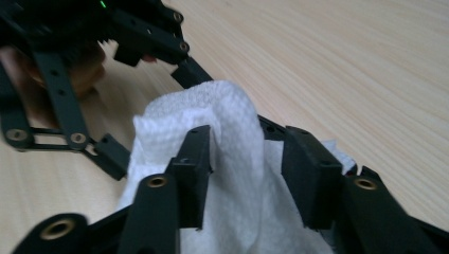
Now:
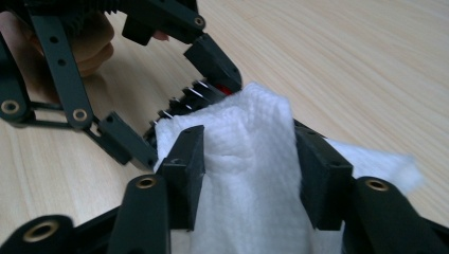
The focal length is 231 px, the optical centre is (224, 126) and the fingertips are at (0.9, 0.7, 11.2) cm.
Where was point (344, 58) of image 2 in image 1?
[330, 59]
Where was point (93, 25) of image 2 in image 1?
[88, 52]
